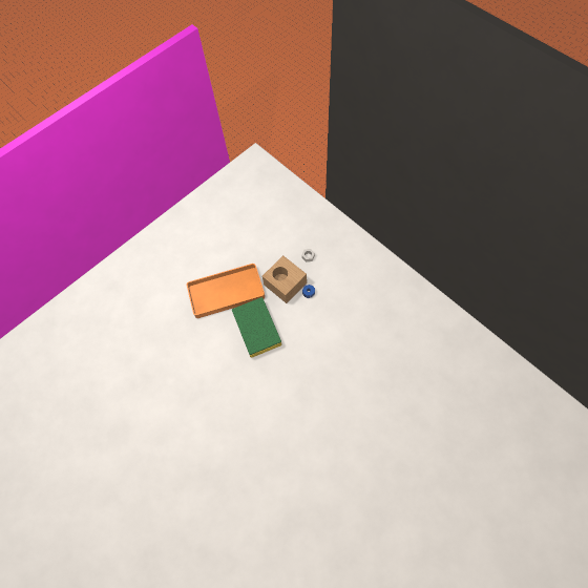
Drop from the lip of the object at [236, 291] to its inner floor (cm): 1.7
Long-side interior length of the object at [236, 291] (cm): 15.2
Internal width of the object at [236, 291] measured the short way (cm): 7.8
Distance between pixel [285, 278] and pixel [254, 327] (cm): 13.3
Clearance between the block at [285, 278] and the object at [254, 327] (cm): 3.0
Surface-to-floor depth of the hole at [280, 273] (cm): 3.4
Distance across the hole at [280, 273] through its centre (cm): 3.3
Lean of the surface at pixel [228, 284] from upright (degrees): 90
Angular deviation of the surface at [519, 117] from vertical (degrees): 0
